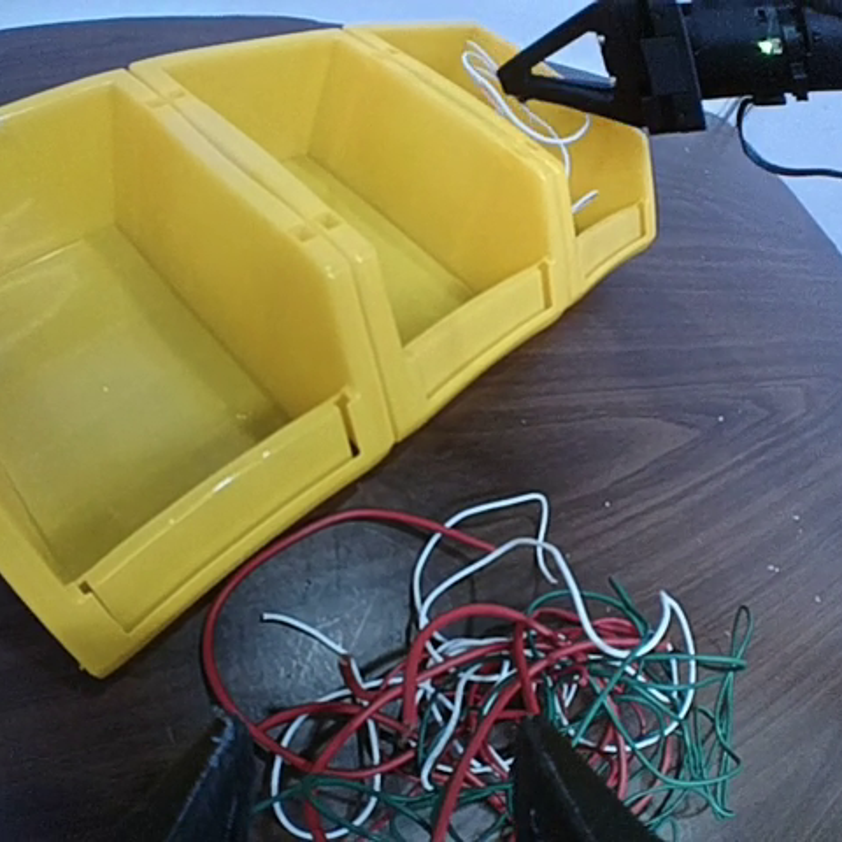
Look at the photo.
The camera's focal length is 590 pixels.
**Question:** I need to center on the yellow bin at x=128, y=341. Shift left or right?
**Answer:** Left.

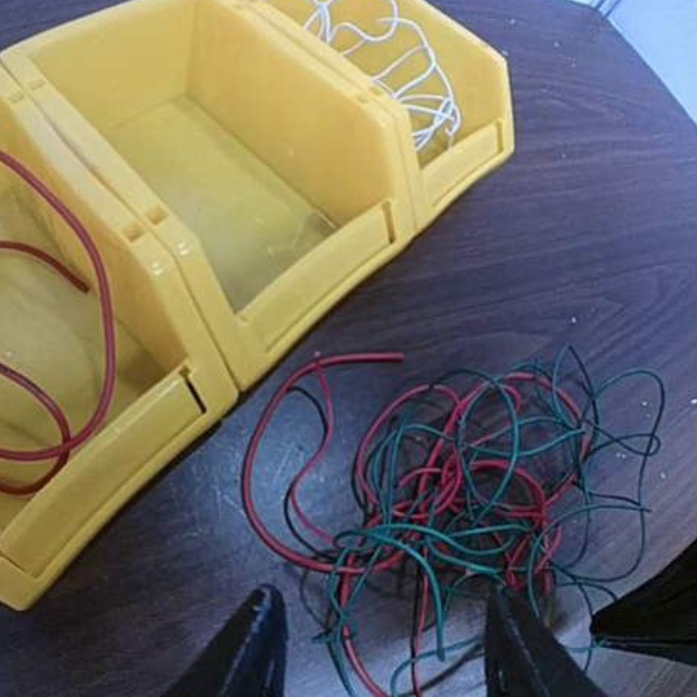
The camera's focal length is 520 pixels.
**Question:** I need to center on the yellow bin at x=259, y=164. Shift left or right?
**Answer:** Left.

